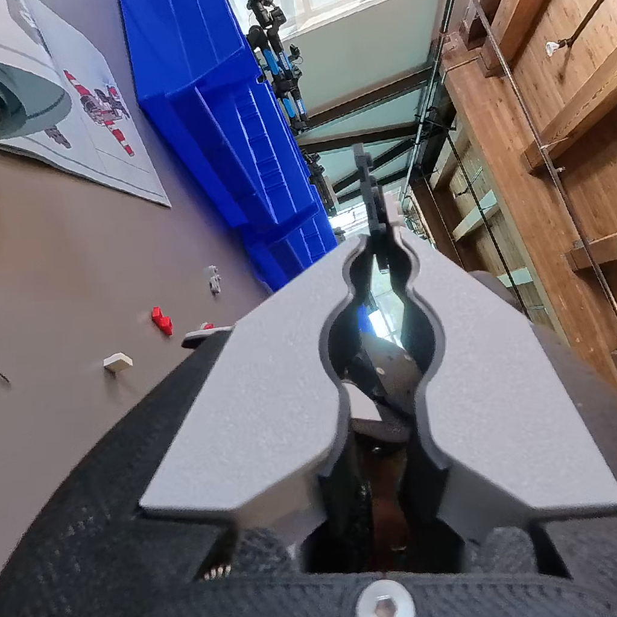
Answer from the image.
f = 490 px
The photo places the small dark-grey lego assembly located at 371,201 at a depth of 0.137 metres.
The z-distance from the camera to point 271,319 is 0.100 metres.
Of the two, point 245,243 and point 500,511, the one nearest the camera is point 500,511.
The depth of point 81,239 exceeds that of point 153,412 by 0.167 metres.
The distance separating the small dark-grey lego assembly located at 371,201 and point 500,511 is roughly 0.094 metres.
The actual distance between point 335,389 and point 183,515 is close to 0.028 metres.
The distance from the camera to point 335,389 is 0.082 metres.
The distance from the camera to point 183,515 is 0.069 metres.
